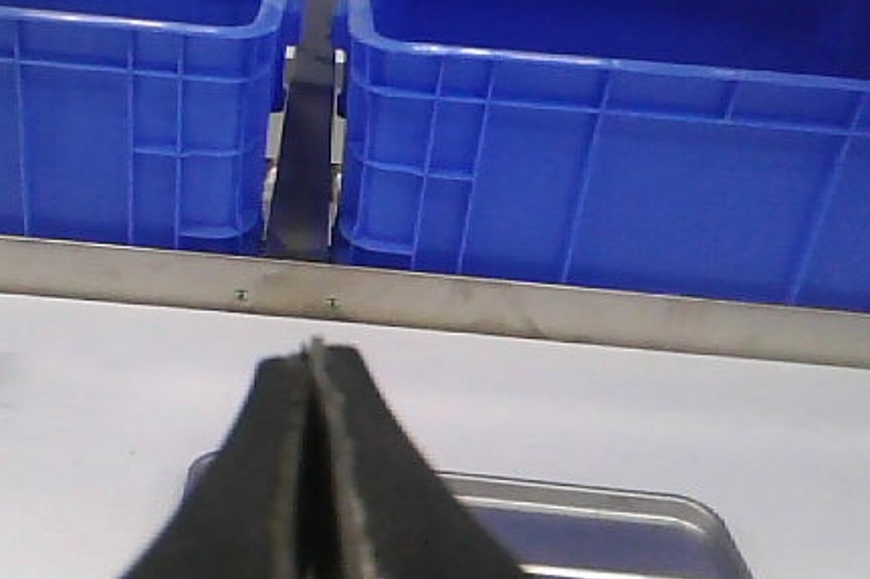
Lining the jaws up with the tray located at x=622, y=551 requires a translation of 13.5 cm to the right and 23.5 cm down.
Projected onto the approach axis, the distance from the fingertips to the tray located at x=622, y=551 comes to 24.0 cm.
